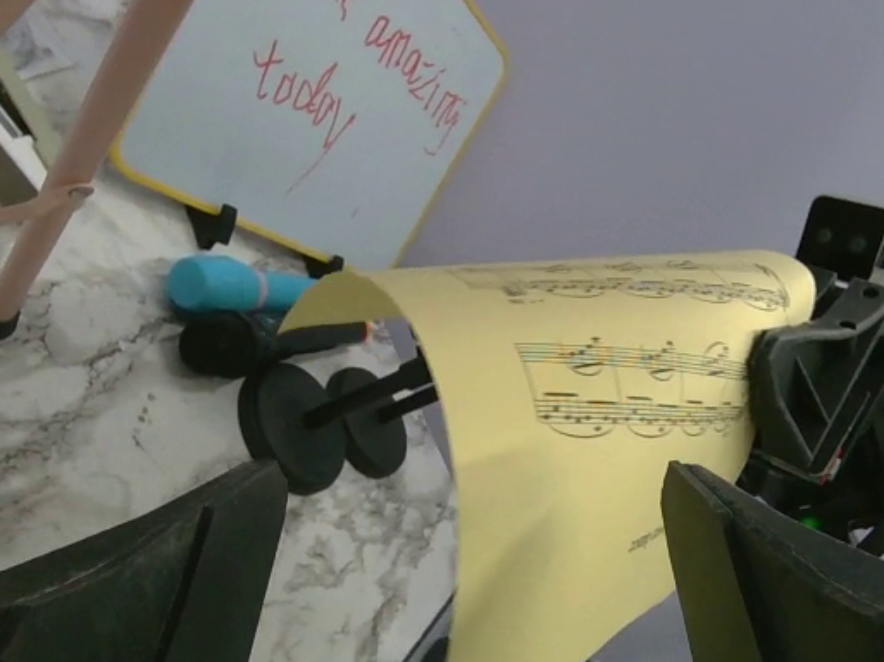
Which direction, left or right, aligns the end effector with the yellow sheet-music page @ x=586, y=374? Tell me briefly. Going by the photo, right.
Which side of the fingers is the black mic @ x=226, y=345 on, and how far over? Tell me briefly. 18.4cm left, roughly.
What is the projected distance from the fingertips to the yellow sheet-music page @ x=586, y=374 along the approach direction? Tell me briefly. 4.5cm from the fingertips.
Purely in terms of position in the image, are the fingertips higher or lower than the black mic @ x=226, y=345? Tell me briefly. In the image, the fingertips appear lower than the black mic @ x=226, y=345.
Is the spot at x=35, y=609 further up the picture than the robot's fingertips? No.
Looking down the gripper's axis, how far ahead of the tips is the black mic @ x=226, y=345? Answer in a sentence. I'd say 24.3cm.
